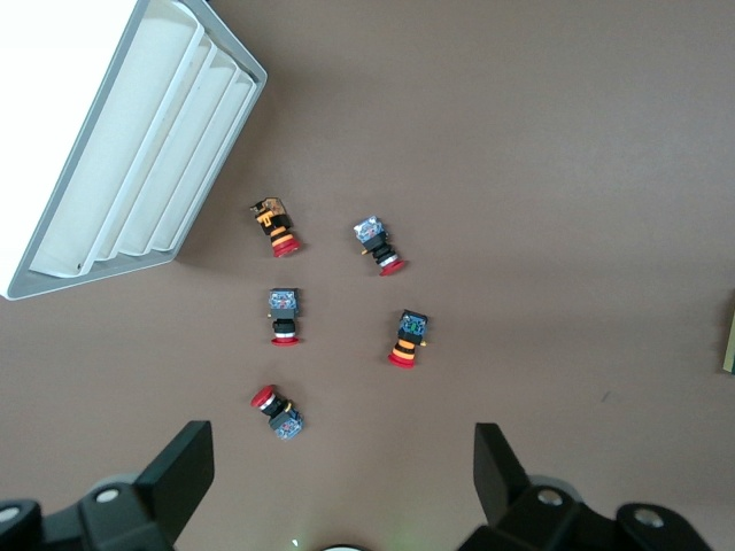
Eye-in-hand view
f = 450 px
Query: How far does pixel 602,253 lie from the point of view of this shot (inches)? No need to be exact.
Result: Approx. 24 inches
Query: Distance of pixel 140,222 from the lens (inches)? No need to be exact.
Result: Approx. 20 inches
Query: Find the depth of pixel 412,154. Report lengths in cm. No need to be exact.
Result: Approx. 59 centimeters
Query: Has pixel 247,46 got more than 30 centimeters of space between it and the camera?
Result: Yep
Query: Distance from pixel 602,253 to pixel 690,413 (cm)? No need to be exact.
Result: Approx. 28 centimeters
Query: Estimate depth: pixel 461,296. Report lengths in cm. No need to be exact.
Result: Approx. 62 centimeters
